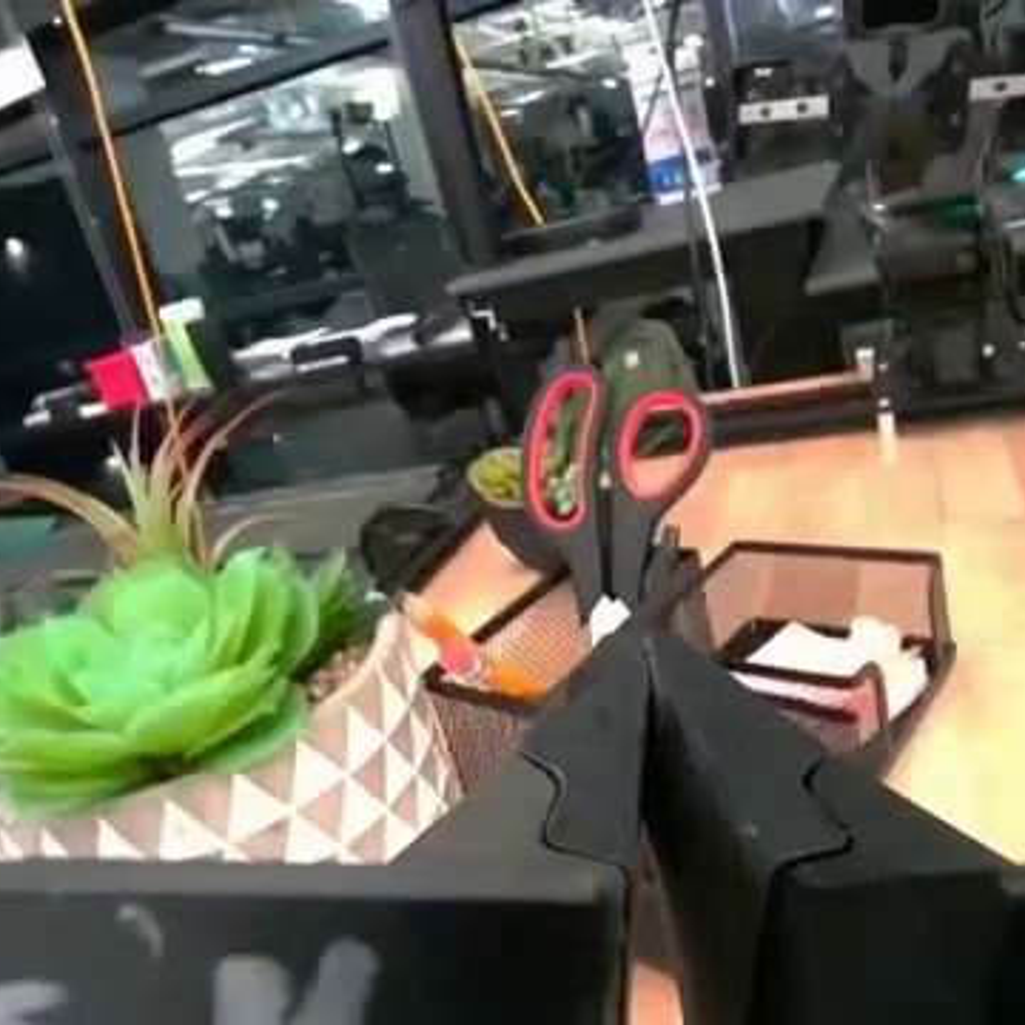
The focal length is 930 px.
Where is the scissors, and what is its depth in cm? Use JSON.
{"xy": [619, 553], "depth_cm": 35.4}
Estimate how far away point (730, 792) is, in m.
0.072
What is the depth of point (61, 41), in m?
3.484
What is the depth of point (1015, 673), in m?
0.394
